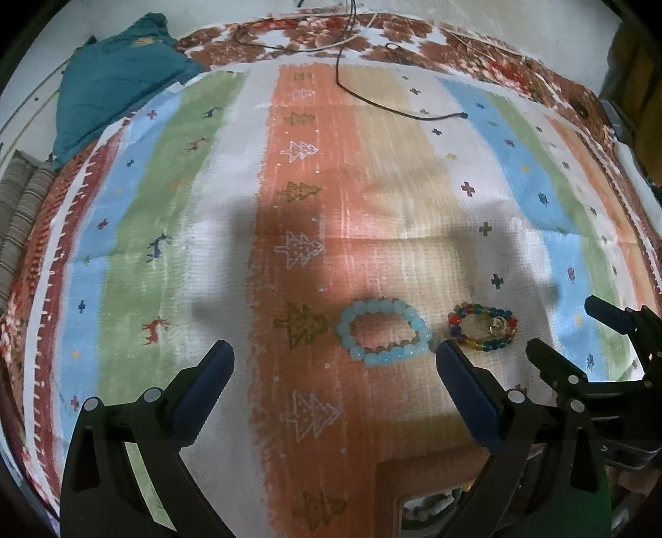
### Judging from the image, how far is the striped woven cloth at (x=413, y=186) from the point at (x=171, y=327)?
10.7 in

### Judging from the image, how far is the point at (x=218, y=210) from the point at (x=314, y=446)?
8.7 in

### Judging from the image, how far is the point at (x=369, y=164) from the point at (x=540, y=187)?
10.6 in

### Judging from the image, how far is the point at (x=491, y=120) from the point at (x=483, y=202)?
9.3 in

